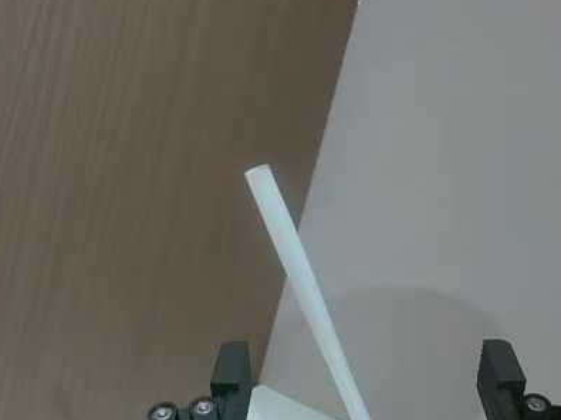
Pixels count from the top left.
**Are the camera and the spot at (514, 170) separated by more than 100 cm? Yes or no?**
No

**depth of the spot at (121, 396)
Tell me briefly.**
Somewhere near 63.6 cm.

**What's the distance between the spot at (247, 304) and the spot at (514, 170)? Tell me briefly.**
40.9 cm or so.

